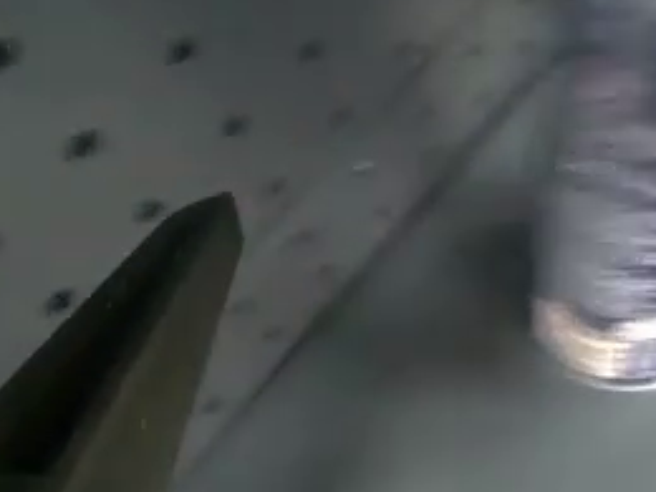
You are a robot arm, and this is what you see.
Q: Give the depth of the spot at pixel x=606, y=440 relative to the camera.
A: It's about 223mm away.
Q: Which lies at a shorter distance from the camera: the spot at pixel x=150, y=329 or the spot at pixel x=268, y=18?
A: The spot at pixel x=150, y=329 sits closer.
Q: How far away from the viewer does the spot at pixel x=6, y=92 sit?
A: Depth: 150mm.
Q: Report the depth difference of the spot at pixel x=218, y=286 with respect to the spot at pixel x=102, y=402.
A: About 32mm further away.
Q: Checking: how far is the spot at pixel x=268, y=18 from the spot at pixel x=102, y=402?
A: ~115mm
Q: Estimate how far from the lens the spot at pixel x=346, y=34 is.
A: It's roughly 205mm from the lens.
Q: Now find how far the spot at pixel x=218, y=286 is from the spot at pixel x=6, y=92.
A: Just about 56mm.
